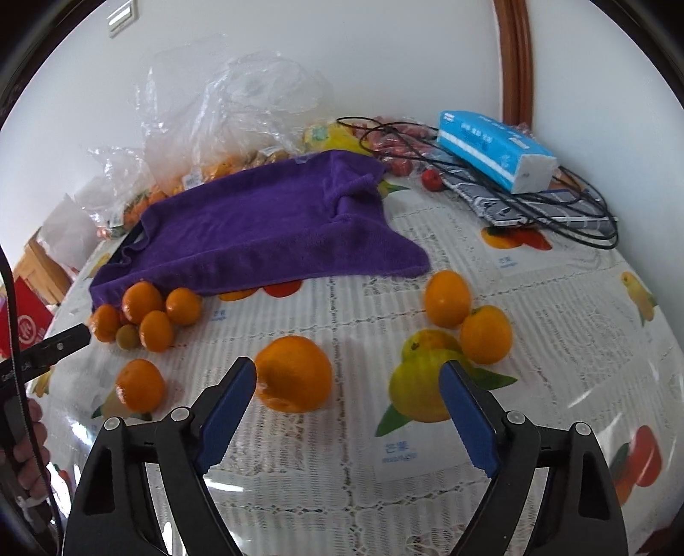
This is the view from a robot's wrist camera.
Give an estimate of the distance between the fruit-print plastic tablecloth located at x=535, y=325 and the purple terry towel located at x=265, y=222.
28.0cm

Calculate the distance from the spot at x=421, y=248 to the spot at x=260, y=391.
16.0cm

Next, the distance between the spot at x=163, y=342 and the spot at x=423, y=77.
59.8cm

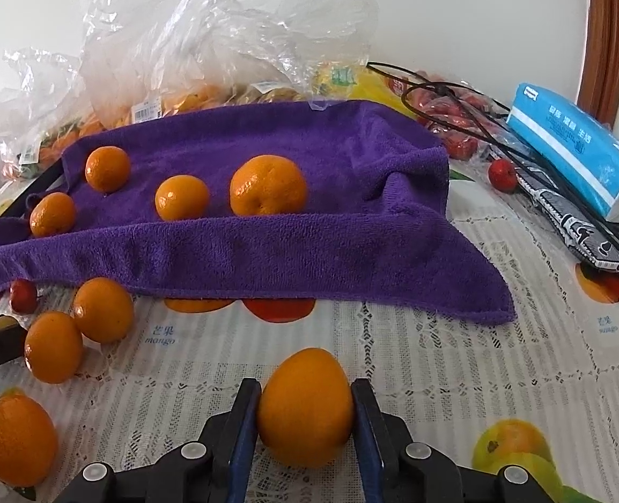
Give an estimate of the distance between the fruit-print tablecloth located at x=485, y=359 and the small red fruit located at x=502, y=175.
17.6cm

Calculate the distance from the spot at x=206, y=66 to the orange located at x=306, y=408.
37.7cm

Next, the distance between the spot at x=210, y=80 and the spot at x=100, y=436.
38.0cm

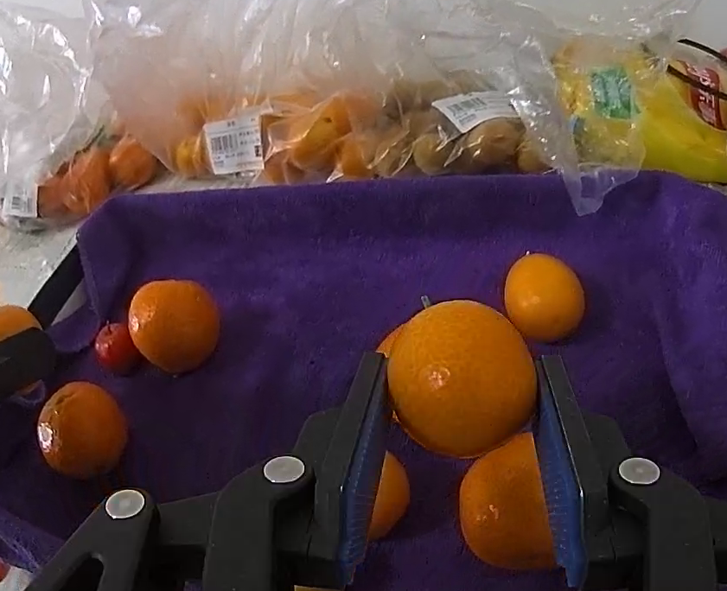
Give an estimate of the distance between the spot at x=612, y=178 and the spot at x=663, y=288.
5.8cm

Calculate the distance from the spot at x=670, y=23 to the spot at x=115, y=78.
27.8cm

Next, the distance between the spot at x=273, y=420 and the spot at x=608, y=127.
22.0cm

